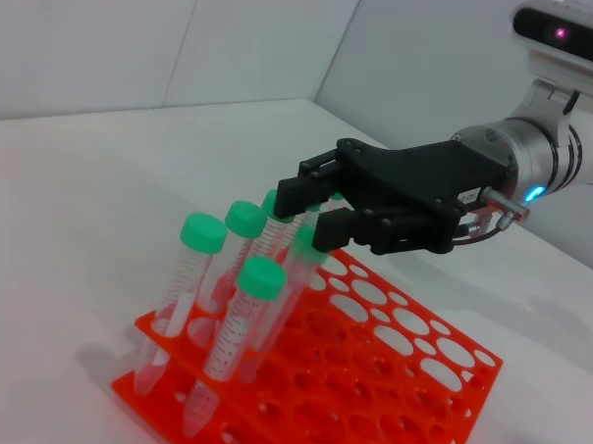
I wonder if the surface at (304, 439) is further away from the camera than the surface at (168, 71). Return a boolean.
False

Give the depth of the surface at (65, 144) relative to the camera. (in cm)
Close to 54.5 cm.

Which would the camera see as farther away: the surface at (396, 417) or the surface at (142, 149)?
That's the surface at (142, 149).

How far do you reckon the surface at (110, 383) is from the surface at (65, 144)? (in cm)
28.1 cm

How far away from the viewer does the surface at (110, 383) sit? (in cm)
Depth: 33.9 cm.

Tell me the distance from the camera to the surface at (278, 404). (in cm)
About 29.7 cm.

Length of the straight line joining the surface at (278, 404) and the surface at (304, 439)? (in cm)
roughly 2.3 cm

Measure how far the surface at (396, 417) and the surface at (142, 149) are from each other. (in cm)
~38.4 cm

